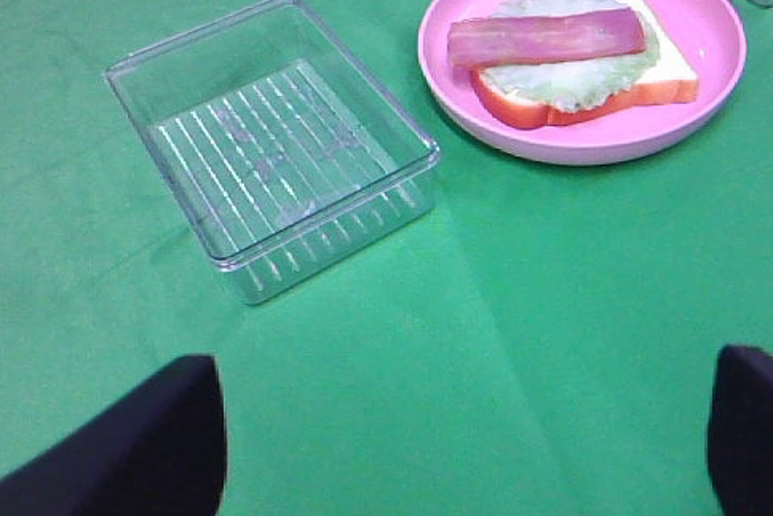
1. How much space is there between your fingertips and the bacon at pixel (483, 42)? I need it in millimeters. Reply in plain English.
It's 408 millimeters.
